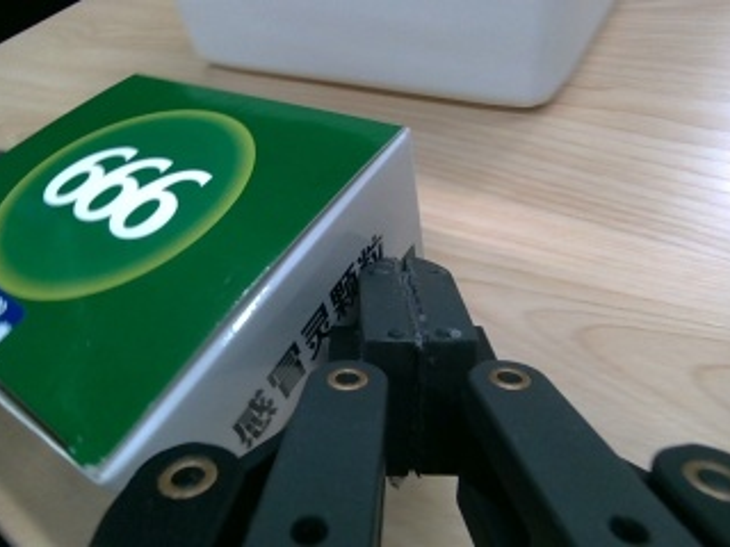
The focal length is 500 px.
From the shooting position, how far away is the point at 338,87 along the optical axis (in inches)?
10.14

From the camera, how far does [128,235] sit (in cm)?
10.8

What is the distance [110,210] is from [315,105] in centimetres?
15.8

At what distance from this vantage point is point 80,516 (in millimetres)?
131

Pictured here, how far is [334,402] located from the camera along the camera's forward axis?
0.065 meters

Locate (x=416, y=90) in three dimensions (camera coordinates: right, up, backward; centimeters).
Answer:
(2.4, 8.6, -23.1)

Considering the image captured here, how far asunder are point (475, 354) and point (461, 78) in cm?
16.9

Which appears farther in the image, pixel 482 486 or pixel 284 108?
pixel 284 108

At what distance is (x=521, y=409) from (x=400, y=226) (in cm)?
6.3

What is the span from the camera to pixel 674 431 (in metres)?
0.120

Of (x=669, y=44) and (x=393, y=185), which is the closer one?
(x=393, y=185)

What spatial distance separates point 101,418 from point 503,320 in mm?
112

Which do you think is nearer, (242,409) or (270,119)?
(242,409)

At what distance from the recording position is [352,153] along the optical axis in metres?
0.098

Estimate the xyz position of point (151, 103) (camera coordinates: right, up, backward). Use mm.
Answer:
(-58, 47, -135)

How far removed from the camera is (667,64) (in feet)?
0.724

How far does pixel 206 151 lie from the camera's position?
114mm

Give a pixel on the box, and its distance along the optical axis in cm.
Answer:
(128,240), 10.7 cm
